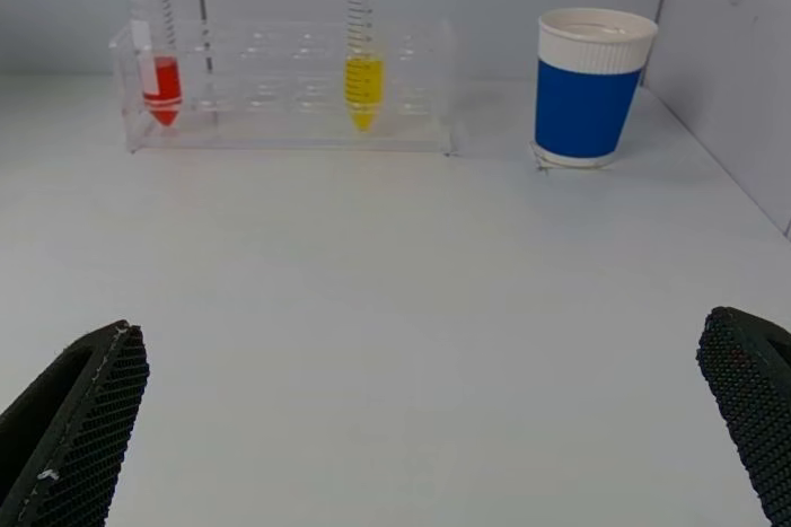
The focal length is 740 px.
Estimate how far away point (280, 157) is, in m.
0.530
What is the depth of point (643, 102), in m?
0.637
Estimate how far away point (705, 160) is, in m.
0.538
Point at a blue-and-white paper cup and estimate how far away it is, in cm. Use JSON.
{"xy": [594, 46], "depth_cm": 46.1}
